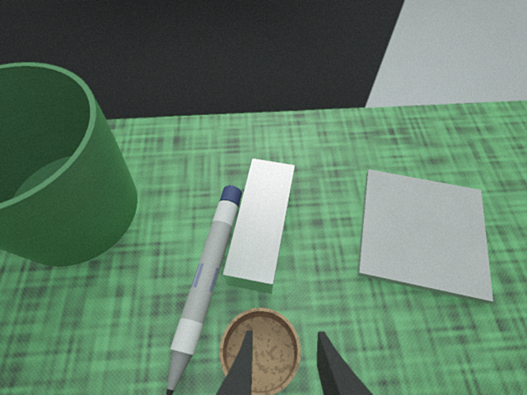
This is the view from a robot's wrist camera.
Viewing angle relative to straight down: 29 deg
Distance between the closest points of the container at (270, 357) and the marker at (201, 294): 0.5 in
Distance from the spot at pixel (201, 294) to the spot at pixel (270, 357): 1.7 in
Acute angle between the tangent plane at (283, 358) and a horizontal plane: 0 deg
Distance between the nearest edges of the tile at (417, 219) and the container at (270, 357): 1.8 in
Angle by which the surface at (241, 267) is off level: 0 deg
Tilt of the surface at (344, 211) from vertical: 90 deg
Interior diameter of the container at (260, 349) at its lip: 1.3 in
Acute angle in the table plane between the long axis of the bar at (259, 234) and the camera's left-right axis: 79 deg
